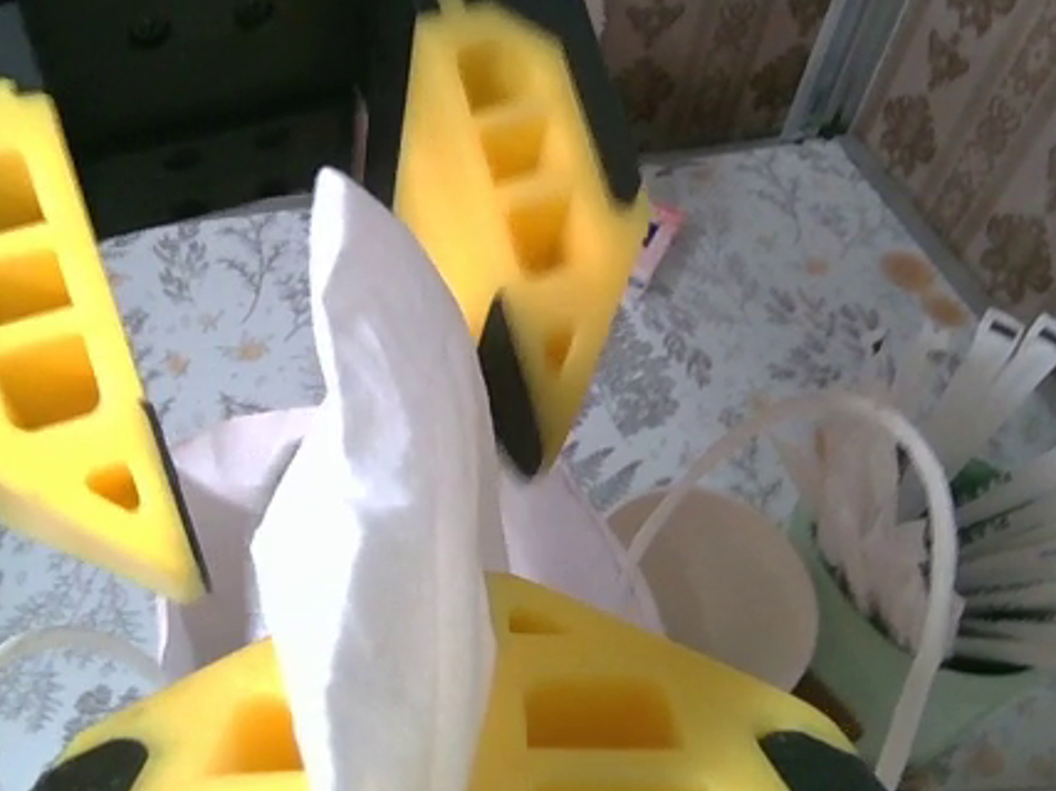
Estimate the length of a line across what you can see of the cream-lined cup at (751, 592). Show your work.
True size: about 6.5 cm
Edge pixels: (649, 542), (815, 624)
Size in the image = sqrt((815 - 649)^2 + (624 - 542)^2) = 185 px
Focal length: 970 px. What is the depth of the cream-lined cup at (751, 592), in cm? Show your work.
Distance = focal length * true size / size in the image = 970 * 6.5 / 185 = 34.1 cm
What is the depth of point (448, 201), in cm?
14.0
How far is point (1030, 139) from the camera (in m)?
0.66
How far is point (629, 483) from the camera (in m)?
0.57
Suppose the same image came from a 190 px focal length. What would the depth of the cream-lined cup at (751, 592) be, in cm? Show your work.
Distance = focal length * true size / size in the image = 190 * 6.5 / 185 = 6.7 cm
